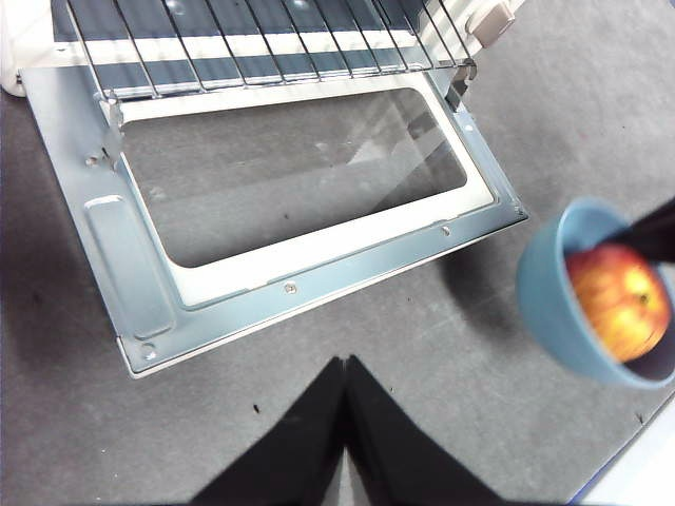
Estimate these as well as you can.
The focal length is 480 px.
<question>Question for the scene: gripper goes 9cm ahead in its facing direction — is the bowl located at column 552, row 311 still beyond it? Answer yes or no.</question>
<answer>Yes.</answer>
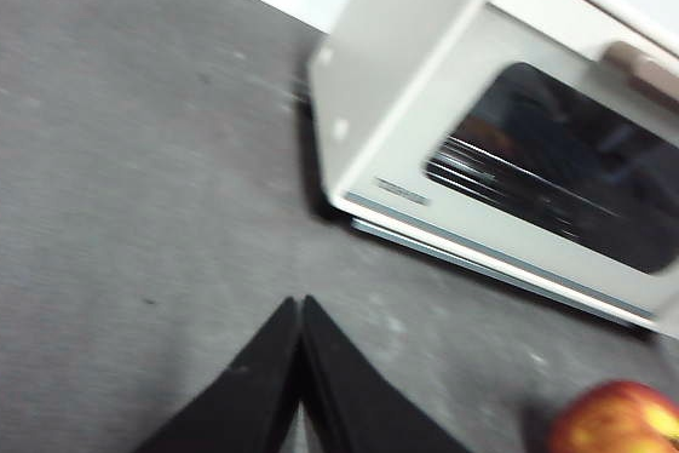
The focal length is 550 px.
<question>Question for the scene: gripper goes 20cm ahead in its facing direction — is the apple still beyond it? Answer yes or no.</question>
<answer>No.</answer>
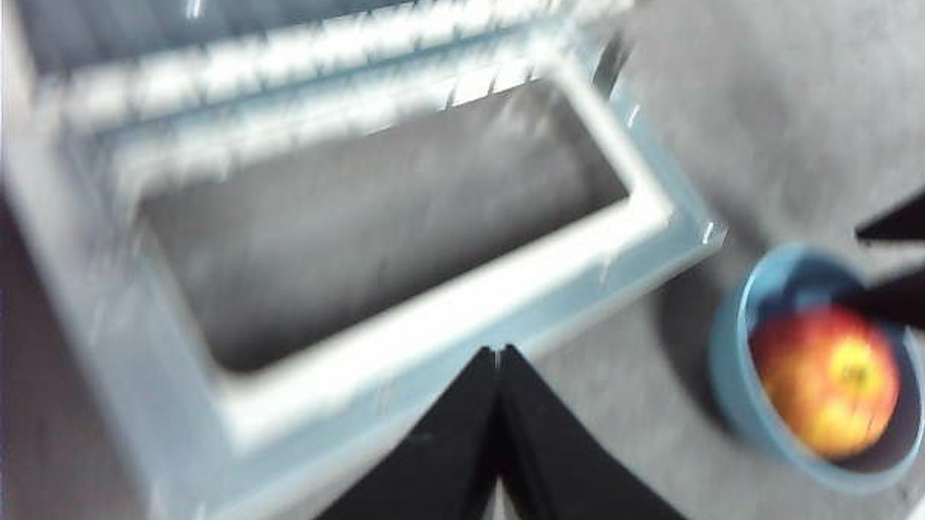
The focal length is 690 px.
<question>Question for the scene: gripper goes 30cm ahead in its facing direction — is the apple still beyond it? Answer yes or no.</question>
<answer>No.</answer>
